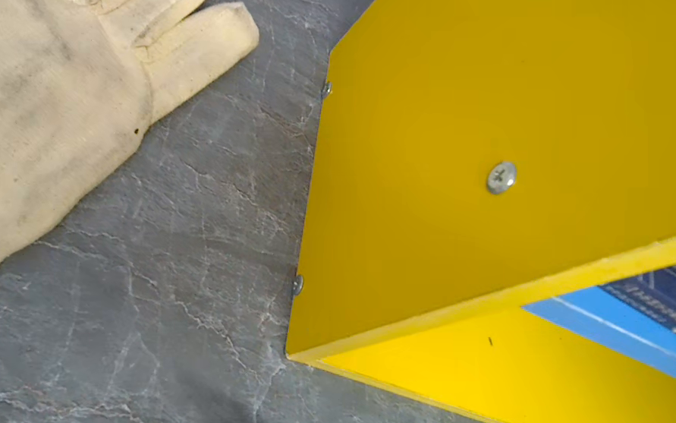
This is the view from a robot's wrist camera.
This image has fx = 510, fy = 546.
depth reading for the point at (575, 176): 0.153 metres
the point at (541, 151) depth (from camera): 0.167 metres
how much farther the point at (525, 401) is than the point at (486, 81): 0.135 metres
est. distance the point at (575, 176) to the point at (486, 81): 0.061 metres
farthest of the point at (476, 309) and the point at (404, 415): the point at (404, 415)
